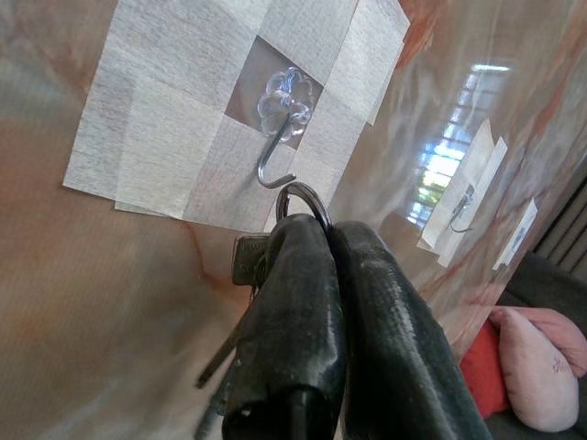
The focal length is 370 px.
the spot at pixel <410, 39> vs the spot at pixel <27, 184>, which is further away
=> the spot at pixel <410, 39>
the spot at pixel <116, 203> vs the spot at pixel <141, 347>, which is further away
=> the spot at pixel <141, 347>
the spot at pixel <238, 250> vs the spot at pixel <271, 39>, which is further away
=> the spot at pixel <238, 250>
